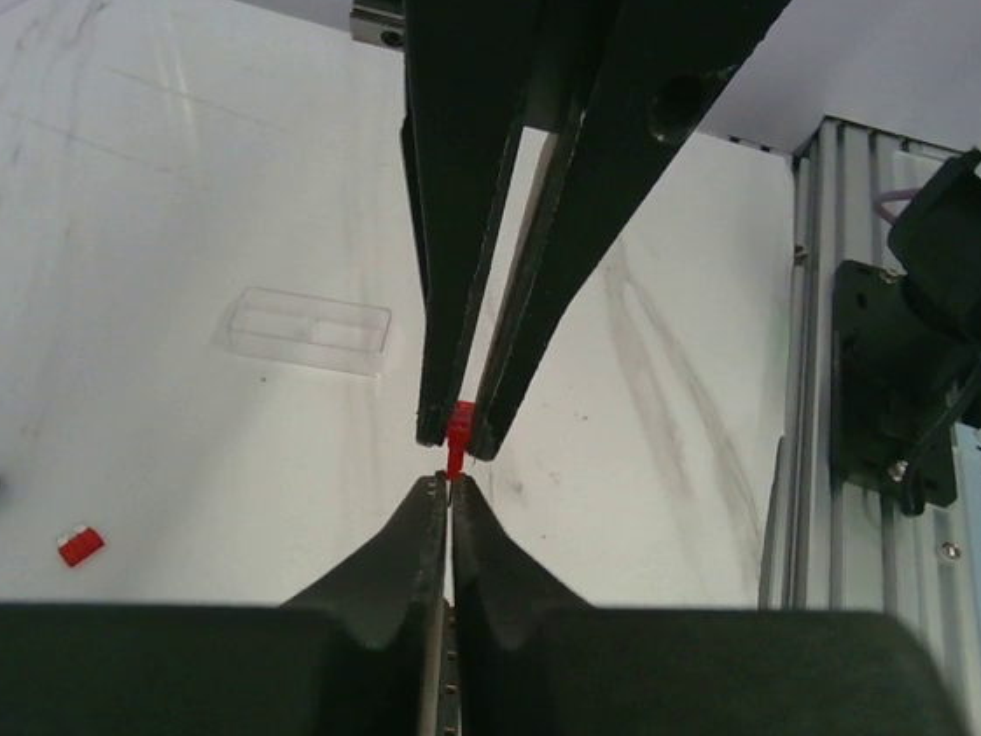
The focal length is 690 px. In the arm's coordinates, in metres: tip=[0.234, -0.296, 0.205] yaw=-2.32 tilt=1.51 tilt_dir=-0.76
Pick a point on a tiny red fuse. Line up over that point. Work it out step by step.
Tiny red fuse: pixel (460, 416)
Where the gripper would land: (383, 699)
Error right in the picture ≈ 0.007 m
Error up in the picture ≈ 0.008 m
Picture right, in the arm's axes = (cos(yaw), sin(yaw)) = (cos(-2.32), sin(-2.32)) = (-0.681, -0.732)
Picture up, in the arm's axes = (-sin(yaw), cos(yaw)) = (0.732, -0.681)
Move = error right × picture right + error up × picture up = 0.007 × (-0.681, -0.732) + 0.008 × (0.732, -0.681) = (0.001, -0.011) m
Goal = tip + move = (0.234, -0.296) + (0.001, -0.011) = (0.235, -0.307) m
Length of the move = √(0.001² + (-0.011)²) = 0.011 m
Already lined up (within 0.02 m)? 0.011 < 0.02, so yes
